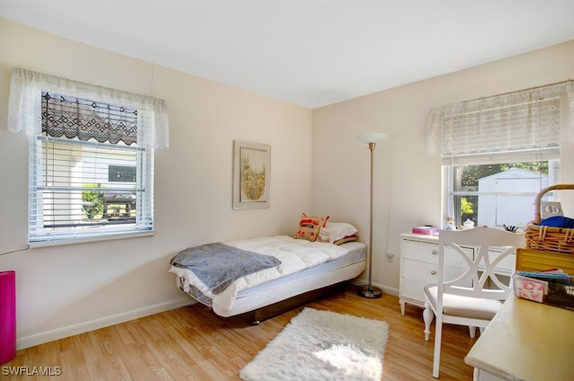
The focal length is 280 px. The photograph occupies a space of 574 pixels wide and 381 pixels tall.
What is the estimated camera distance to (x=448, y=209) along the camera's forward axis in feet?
9.90

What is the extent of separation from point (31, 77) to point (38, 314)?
5.92 feet

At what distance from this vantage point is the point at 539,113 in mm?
2400

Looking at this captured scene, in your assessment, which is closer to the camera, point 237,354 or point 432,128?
point 237,354

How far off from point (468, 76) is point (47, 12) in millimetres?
3570

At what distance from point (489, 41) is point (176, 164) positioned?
3.00 meters

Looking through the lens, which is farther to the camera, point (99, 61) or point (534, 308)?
point (99, 61)

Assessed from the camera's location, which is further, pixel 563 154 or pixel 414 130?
pixel 414 130

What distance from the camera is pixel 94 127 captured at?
2.45m

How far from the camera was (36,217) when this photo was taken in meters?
2.21

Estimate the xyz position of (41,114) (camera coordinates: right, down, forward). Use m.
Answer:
(-1.90, -0.59, 2.20)

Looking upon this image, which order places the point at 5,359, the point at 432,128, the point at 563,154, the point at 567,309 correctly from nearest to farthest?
the point at 567,309, the point at 5,359, the point at 563,154, the point at 432,128

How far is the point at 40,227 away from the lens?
2243 millimetres

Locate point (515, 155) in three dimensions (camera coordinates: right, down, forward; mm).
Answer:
(2064, -314, 2578)

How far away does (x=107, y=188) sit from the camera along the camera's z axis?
2557 mm

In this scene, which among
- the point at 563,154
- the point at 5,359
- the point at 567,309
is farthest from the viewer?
the point at 563,154

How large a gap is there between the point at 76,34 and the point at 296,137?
2.64 m

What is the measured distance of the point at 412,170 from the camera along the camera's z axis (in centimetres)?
322

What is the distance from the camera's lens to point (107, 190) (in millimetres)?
2559

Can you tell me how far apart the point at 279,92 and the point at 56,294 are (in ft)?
9.87

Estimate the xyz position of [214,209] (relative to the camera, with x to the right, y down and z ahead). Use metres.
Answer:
(-0.82, 0.22, 3.24)

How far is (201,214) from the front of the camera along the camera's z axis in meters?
3.13

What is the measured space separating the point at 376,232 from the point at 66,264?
3.15 metres
